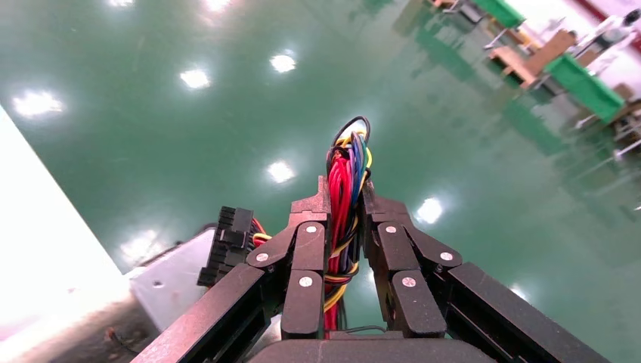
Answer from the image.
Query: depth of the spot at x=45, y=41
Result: The camera depth at the spot at x=45, y=41 is 1.39 metres.
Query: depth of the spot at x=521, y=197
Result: The camera depth at the spot at x=521, y=197 is 2.84 metres.
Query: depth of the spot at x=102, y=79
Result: The camera depth at the spot at x=102, y=79 is 1.42 metres.
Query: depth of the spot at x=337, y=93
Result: The camera depth at the spot at x=337, y=93 is 2.32 metres.
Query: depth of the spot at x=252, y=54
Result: The camera depth at the spot at x=252, y=54 is 2.06 metres.
